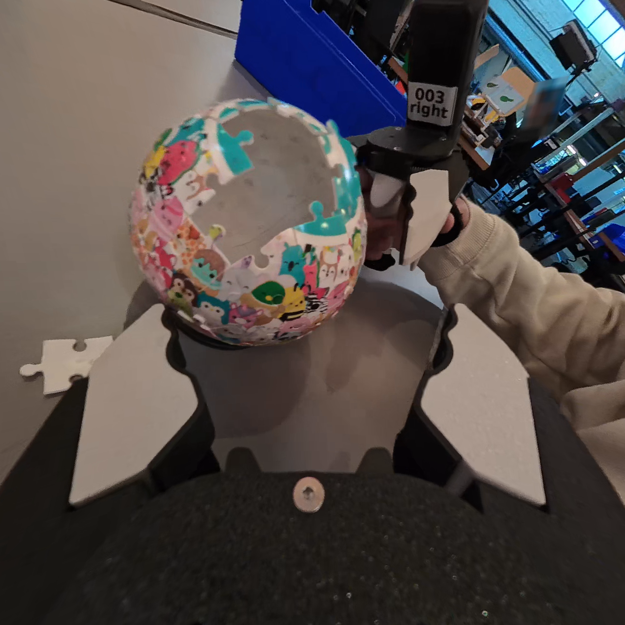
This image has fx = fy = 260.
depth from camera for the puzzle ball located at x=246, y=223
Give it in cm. about 9.8 cm
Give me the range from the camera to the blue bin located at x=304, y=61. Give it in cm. about 38.3 cm
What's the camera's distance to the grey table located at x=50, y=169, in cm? about 18.2 cm
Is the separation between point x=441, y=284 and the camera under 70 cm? yes
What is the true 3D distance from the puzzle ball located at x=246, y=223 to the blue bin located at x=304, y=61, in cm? about 44.0 cm
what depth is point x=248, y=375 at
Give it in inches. about 7.4 in
